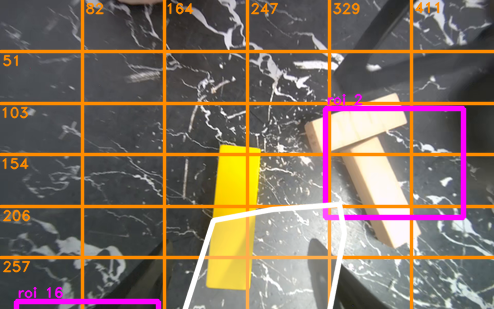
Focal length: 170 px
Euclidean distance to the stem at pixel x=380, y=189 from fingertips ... 0.112 metres
